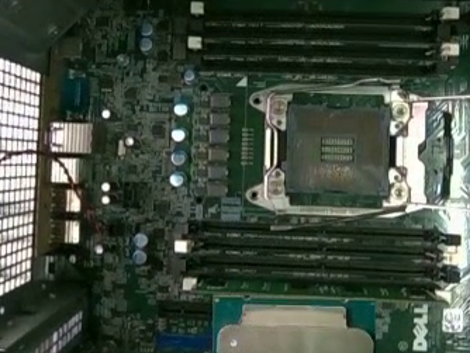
The chip at column 337, row 148 less wide than 0.093m? Reply YES or NO.
Answer: YES.
Range to the motherboard? (Unit: meters)
Answer: 0.32
